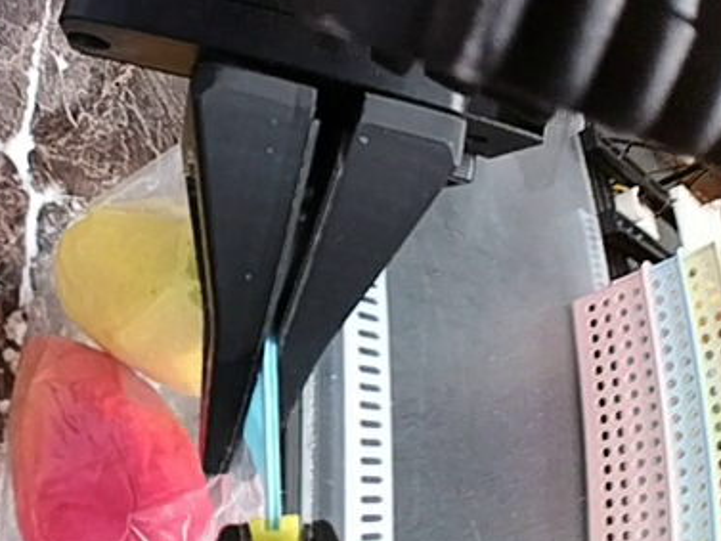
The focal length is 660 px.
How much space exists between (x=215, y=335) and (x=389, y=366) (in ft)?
0.96

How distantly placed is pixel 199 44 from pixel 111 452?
3.86 inches

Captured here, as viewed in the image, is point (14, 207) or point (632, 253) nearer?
point (14, 207)

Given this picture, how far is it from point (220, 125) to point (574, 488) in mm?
517

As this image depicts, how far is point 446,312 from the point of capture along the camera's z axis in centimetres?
46.0

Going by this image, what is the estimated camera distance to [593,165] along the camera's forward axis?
772 millimetres

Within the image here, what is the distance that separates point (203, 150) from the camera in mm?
102

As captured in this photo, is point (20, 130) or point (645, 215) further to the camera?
point (645, 215)

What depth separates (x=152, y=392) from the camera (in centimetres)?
15.8

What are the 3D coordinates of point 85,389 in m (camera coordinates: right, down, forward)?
(-0.068, 0.031, 0.153)

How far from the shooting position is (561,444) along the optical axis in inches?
20.71

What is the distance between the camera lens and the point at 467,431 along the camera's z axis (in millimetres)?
438

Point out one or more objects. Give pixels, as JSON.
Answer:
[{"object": "lemon", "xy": [136, 285]}]

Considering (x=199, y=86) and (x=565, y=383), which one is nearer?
(x=199, y=86)

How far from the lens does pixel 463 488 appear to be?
16.55 inches

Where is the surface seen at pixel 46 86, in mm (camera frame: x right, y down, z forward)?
(-152, -89, 285)

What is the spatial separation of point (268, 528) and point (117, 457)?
0.206 feet

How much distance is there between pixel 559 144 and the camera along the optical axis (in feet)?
2.35
